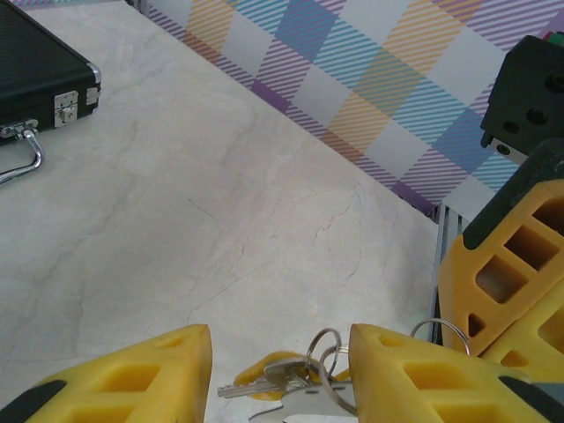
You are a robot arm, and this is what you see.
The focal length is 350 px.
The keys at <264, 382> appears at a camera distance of 12.1 cm.
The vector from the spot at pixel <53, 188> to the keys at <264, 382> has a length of 31.6 cm.
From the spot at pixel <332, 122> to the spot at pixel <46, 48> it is 47.4 cm.
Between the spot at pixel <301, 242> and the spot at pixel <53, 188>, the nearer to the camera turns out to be the spot at pixel <53, 188>.
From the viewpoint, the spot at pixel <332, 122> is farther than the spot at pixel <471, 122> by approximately 10.2 cm.
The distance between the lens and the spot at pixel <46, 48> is 36.1 cm.
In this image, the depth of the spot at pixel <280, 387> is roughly 11.9 cm.
